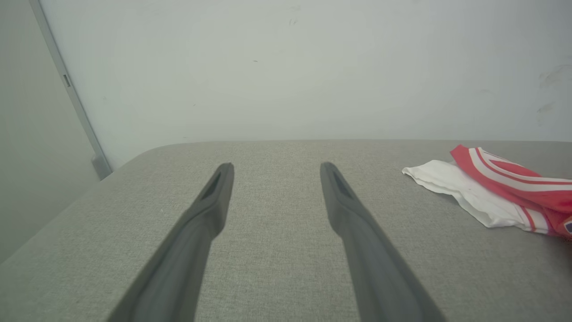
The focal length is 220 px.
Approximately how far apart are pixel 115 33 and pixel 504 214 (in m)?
0.923

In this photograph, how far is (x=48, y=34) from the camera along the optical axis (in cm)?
58.9

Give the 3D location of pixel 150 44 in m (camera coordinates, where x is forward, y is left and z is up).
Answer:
(0.607, 0.378, 0.311)

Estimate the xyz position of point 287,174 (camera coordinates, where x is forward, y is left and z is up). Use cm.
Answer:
(36.4, -0.5, -3.5)

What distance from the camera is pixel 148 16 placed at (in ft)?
1.886

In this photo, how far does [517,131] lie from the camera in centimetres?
64.0

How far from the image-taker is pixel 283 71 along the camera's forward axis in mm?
618

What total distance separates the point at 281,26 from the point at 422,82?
0.420 m

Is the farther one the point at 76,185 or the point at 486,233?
the point at 76,185

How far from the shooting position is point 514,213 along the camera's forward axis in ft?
0.800

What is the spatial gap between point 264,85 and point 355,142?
0.322 meters

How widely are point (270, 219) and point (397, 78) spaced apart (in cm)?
55.2

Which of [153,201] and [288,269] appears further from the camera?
[153,201]

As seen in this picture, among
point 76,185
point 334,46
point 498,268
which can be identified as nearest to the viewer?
point 498,268

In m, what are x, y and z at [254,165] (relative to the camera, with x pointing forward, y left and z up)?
(0.397, 0.055, -0.022)

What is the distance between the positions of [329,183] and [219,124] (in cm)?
66.6

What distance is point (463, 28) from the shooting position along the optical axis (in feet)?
1.756

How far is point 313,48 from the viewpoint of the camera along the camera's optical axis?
586 mm

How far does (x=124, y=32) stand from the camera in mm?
596

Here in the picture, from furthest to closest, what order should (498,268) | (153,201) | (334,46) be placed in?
(334,46) → (153,201) → (498,268)

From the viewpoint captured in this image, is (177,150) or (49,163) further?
(49,163)

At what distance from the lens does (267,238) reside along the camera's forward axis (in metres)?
0.252

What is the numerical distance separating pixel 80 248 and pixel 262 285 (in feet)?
0.771
